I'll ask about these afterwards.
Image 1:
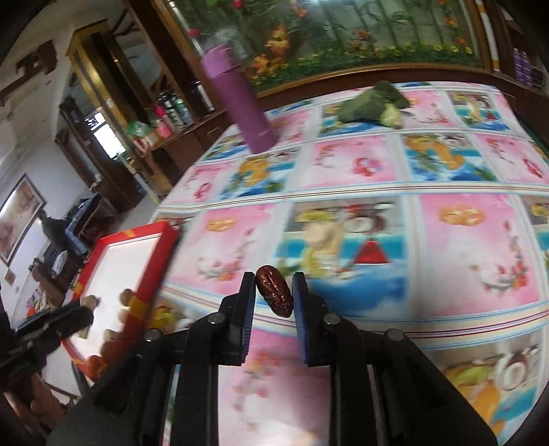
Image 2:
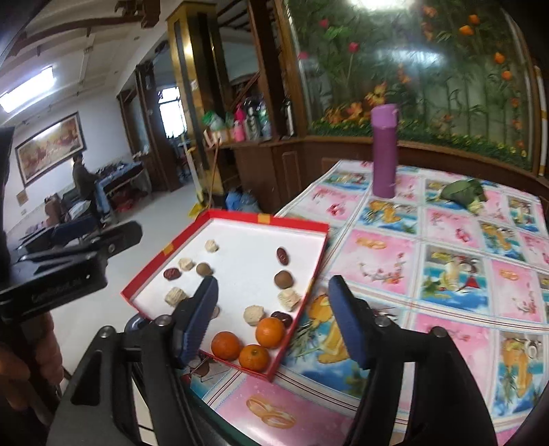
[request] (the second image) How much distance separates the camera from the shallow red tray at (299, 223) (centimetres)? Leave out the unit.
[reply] 37.3
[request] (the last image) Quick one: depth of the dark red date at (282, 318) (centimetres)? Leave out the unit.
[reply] 22.4
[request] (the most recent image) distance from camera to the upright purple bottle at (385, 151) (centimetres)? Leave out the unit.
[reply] 40.6
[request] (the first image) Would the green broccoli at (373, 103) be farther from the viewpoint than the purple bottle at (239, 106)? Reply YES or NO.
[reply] NO
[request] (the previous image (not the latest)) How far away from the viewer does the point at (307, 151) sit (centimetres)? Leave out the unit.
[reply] 32.9
